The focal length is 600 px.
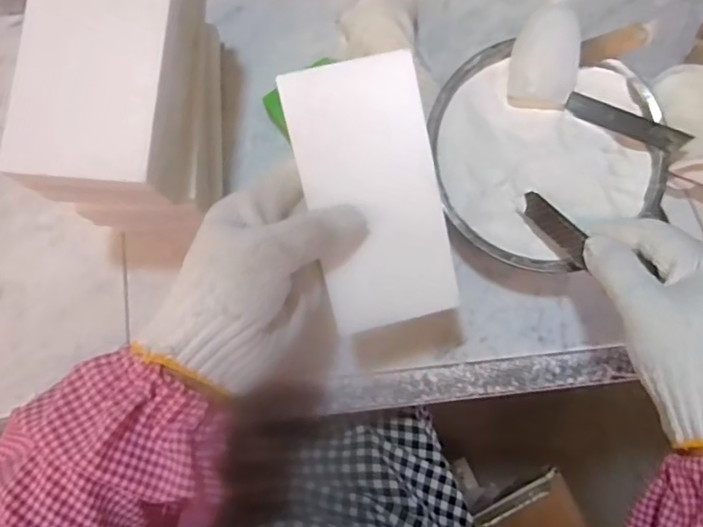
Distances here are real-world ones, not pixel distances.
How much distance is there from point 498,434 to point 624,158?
859mm

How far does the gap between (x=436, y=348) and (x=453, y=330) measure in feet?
0.06

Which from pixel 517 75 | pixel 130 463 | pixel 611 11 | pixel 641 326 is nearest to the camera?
pixel 130 463

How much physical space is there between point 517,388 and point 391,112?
0.23 m

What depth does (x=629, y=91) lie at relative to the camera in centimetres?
41.1

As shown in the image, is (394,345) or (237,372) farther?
(394,345)

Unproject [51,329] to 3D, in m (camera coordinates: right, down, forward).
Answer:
(-0.211, 0.047, 0.429)

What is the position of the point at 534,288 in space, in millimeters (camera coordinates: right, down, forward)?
(136, 18, 438)

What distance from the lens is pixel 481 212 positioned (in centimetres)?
39.8

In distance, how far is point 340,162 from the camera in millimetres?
330

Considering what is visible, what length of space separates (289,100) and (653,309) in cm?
22.2

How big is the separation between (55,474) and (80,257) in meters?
0.19

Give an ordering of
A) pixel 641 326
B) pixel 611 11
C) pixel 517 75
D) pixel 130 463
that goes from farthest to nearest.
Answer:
pixel 611 11, pixel 517 75, pixel 641 326, pixel 130 463

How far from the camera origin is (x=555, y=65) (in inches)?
15.96

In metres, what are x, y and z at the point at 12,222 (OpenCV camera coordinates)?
(-0.248, -0.030, 0.448)

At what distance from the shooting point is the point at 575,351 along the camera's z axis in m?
0.44

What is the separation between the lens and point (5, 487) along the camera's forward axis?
0.29 metres

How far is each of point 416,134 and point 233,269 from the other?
127mm

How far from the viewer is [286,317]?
12.76 inches

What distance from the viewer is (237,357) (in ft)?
0.98

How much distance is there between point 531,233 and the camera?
1.304ft

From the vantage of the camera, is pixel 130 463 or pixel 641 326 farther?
pixel 641 326

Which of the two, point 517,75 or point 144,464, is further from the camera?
point 517,75
